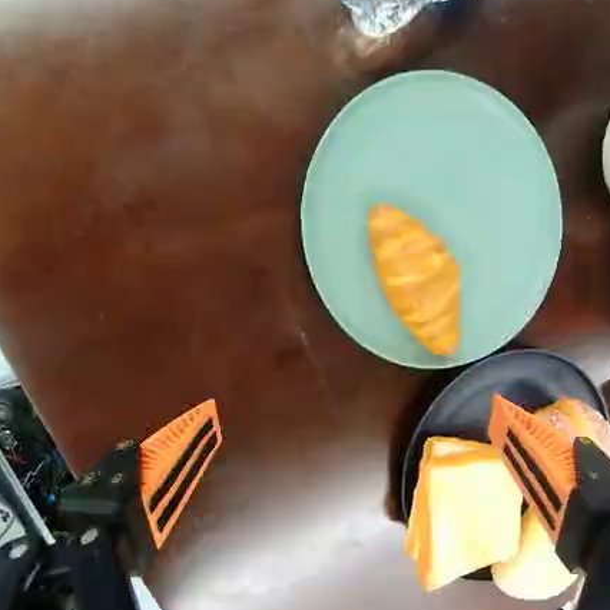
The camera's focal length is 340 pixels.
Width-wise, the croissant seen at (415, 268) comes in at 6.1 cm.
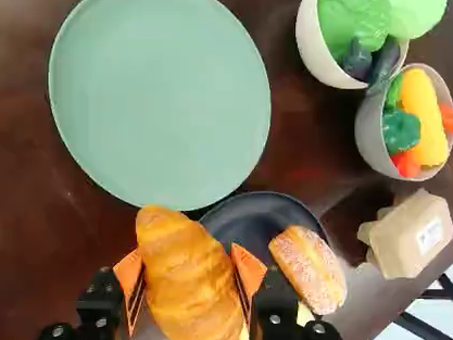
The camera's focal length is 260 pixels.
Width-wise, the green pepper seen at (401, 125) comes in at 4.8 cm.
